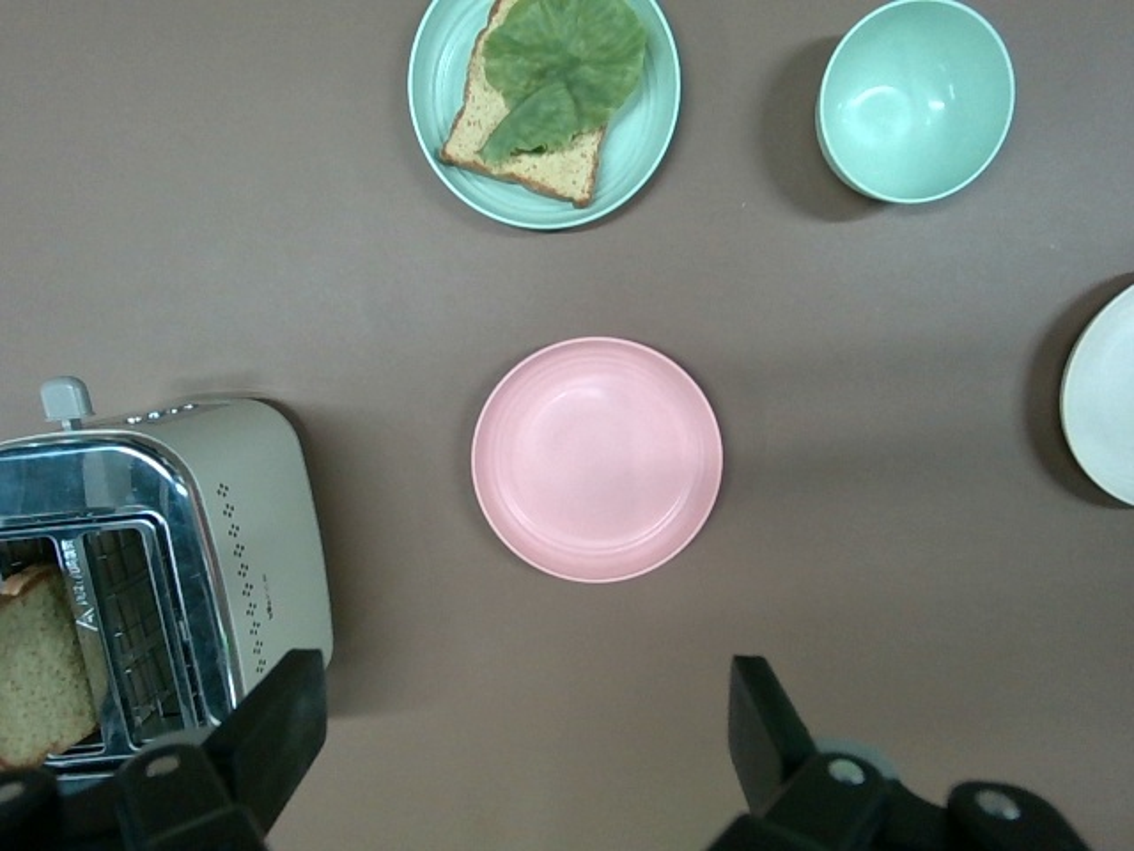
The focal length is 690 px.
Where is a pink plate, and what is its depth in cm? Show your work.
Position in the image: (596, 442)
Endpoints: (509, 547), (684, 373)
Size in the image = √((684 − 509)² + (547 − 373)²) = 247 px
Actual size ≈ 19.8 cm
Depth = focal length × actual size / size in the image = 690 × 19.8 / 247 = 55.3 cm
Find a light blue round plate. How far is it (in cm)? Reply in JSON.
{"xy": [640, 133], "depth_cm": 51.3}
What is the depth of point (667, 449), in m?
0.561
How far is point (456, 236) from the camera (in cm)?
53.4
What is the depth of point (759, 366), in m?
0.552
